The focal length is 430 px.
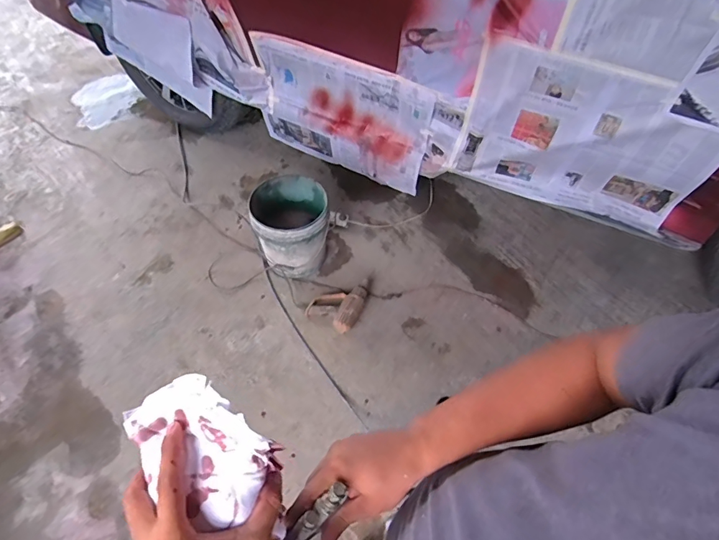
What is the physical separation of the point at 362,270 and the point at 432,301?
0.334 m

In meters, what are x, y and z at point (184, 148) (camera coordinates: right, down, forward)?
(-1.016, -0.705, 2.495)

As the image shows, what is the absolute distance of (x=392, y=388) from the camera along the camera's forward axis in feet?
5.116

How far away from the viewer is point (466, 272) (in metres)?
1.922

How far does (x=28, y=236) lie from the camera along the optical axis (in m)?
1.986

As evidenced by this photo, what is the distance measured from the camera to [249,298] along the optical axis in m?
1.802

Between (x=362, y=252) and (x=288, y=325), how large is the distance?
0.489 m

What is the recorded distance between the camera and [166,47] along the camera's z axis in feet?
6.497

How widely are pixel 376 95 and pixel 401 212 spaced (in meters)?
0.585

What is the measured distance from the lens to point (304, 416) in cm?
149.6

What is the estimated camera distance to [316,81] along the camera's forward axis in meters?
1.816

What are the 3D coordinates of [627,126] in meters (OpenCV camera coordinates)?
(0.874, -0.467, 1.401)

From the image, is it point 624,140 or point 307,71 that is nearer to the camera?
point 624,140

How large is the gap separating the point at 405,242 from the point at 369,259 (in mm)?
210

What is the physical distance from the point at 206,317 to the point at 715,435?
171.1 centimetres

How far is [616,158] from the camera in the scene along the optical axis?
152.5cm

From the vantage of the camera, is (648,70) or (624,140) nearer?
(648,70)

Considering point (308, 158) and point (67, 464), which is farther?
point (308, 158)

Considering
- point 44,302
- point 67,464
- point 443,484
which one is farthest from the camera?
point 44,302

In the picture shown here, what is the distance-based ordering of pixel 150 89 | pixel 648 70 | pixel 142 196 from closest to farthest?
1. pixel 648 70
2. pixel 142 196
3. pixel 150 89

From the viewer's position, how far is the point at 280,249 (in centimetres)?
167.9

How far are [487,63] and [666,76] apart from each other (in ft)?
1.701

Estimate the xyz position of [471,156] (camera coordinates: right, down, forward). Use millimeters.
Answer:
(448, -455, 1724)
